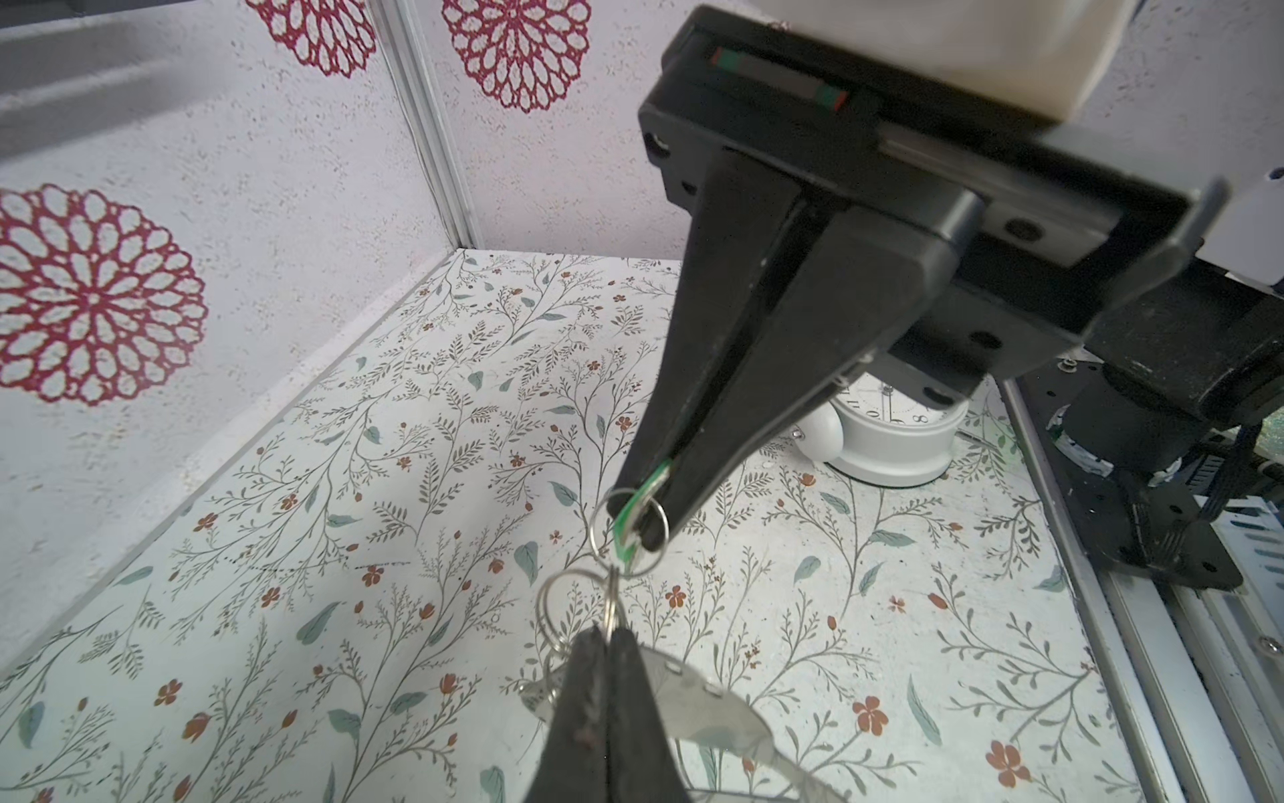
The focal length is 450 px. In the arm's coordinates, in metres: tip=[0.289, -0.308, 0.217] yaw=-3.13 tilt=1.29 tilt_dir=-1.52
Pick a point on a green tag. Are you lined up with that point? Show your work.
Green tag: pixel (627, 546)
Spot straight below the gripper: below the image
Offset right in the image ~ 0.007 m
Offset up in the image ~ 0.021 m
Image right, in the arm's axes = (cos(yaw), sin(yaw)) = (cos(-3.13), sin(-3.13)) = (-1.000, -0.012)
Image up, in the arm's axes = (-sin(yaw), cos(yaw)) = (0.012, -1.000)
Move = offset right * image right + offset up * image up = 0.007 * (-1.000, -0.012) + 0.021 * (0.012, -1.000) = (-0.007, -0.021) m
Target = tip + move = (0.289, -0.308) + (-0.007, -0.021) = (0.282, -0.329) m
Distance to move = sqrt((-0.007)**2 + (-0.021)**2) = 0.022 m
Lined up (within 0.02 m)? 0.022 >= 0.02, so no
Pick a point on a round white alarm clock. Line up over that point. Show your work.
Round white alarm clock: pixel (895, 437)
Spot straight below the gripper: below the image
Offset right in the image ~ 0.194 m
Offset up in the image ~ 0.186 m
Image right, in the arm's axes = (cos(yaw), sin(yaw)) = (cos(-3.13), sin(-3.13)) = (-1.000, -0.012)
Image up, in the arm's axes = (-sin(yaw), cos(yaw)) = (0.012, -1.000)
Move = offset right * image right + offset up * image up = 0.194 * (-1.000, -0.012) + 0.186 * (0.012, -1.000) = (-0.192, -0.188) m
Target = tip + move = (0.289, -0.308) + (-0.192, -0.188) = (0.097, -0.496) m
Distance to move = sqrt((-0.192)**2 + (-0.188)**2) = 0.269 m
Lined up to begin with (within 0.02 m)? 0.269 >= 0.02, so no
